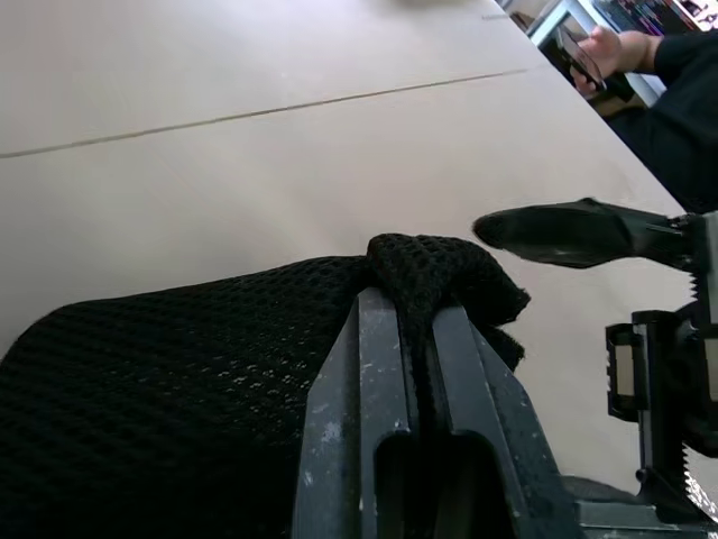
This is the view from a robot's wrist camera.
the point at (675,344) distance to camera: 14.9cm
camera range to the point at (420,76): 37.6cm
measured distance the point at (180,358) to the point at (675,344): 15.8cm
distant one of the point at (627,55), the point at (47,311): the point at (627,55)
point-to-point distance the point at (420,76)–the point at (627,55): 88.0cm
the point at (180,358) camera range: 11.4cm
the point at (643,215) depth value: 15.0cm
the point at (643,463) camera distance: 14.7cm
